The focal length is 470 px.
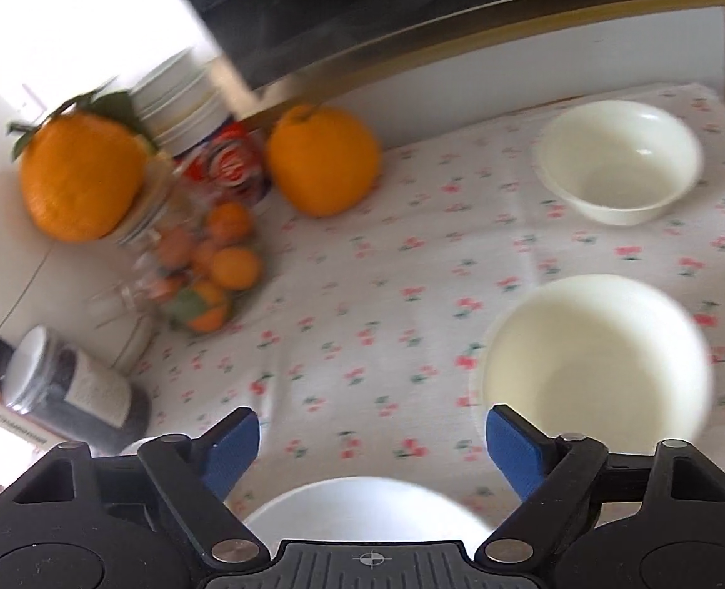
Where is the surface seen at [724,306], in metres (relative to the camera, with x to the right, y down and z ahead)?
(0.208, 0.006, 0.210)

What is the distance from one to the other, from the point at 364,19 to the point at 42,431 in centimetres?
41.6

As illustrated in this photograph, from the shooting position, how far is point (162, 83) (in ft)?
1.087

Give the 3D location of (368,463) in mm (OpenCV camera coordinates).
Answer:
(3, 98, 259)

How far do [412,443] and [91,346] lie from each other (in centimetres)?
28.0

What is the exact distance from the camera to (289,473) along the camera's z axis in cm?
27.6

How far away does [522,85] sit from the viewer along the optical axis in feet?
1.218

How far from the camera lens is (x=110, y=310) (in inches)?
13.19

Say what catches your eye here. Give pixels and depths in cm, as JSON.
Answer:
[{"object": "white bowl", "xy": [366, 509], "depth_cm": 21.3}]

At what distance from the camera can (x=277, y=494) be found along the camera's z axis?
0.269 m

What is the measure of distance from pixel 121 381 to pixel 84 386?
0.044 meters

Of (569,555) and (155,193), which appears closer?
(569,555)

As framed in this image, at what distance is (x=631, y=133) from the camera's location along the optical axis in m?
0.276

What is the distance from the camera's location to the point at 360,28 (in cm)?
30.6

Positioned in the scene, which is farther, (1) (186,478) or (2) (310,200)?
(2) (310,200)

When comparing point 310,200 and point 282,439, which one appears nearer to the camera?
point 282,439

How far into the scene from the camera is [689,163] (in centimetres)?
23.0

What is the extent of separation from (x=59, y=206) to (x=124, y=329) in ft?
0.503
